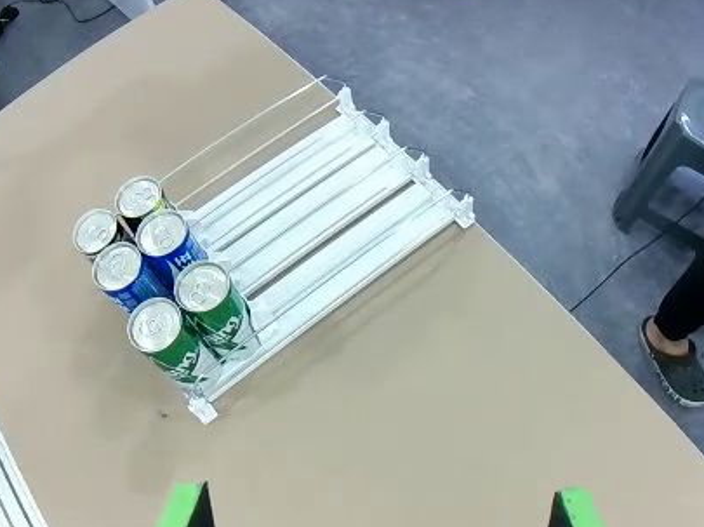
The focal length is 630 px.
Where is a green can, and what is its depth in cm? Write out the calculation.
Position in the image: (214, 303)
Edges: (192, 323), (239, 292)
Apparent size = sqrt((239 - 192)^2 + (323 - 292)^2) = 56 px
Actual size ≈ 5.1 cm
Depth = focal length * actual size / apparent size = 630 * 5.1 / 56 = 57.4 cm
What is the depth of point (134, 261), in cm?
55.6
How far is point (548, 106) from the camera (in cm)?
187.1
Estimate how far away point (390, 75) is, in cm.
194.8
